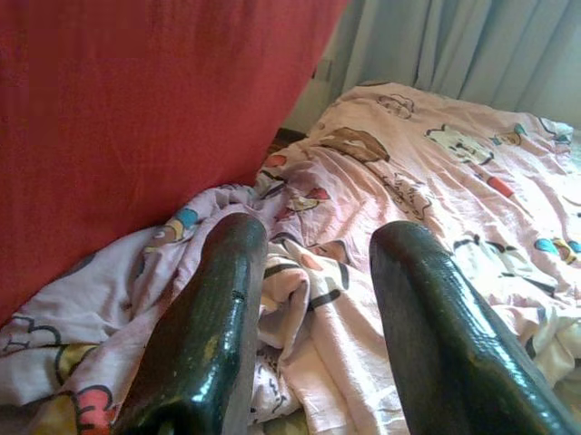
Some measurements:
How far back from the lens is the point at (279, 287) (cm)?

Somewhere near 37.3 cm.

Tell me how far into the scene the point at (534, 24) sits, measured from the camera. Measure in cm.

Depth: 108.7 cm.

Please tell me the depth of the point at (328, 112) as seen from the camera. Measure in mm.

Maybe 1100 mm.

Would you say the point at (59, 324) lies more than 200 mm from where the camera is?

Yes

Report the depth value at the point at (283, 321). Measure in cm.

About 37.9 cm.

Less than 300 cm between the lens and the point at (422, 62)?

Yes

